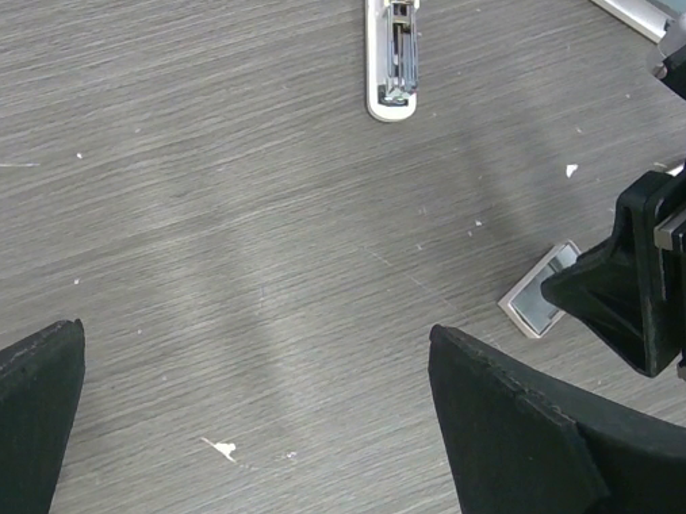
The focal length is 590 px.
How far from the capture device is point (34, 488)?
10.8 cm

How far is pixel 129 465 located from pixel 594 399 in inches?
11.07

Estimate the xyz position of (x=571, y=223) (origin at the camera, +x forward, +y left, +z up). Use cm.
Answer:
(39.6, -14.4, 2.1)

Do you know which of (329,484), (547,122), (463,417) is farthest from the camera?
(547,122)

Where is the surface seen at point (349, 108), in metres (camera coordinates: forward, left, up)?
(0.366, -0.003, 0.091)

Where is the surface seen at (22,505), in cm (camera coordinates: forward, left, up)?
(10.2, 6.0, -4.7)

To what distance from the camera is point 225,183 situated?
13.44 inches

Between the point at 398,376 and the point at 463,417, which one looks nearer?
the point at 463,417

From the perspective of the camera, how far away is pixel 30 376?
10.7cm

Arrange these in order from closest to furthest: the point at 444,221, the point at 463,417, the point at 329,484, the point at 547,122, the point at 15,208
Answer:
the point at 463,417 → the point at 15,208 → the point at 329,484 → the point at 444,221 → the point at 547,122

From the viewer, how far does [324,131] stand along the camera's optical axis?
0.36 m

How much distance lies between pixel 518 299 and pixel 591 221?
77 millimetres

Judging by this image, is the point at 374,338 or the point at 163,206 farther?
the point at 374,338

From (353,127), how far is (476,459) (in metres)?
0.27

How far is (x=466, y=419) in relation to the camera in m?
0.13

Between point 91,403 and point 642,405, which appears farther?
point 642,405

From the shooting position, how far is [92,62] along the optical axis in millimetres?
328

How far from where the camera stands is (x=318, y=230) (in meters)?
0.35

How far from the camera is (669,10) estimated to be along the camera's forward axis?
1.370 ft

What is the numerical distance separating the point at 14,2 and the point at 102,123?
89mm

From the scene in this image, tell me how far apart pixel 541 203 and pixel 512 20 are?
12.2 centimetres

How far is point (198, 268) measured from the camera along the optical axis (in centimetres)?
33.2

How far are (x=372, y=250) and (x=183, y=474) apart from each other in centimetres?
17.0
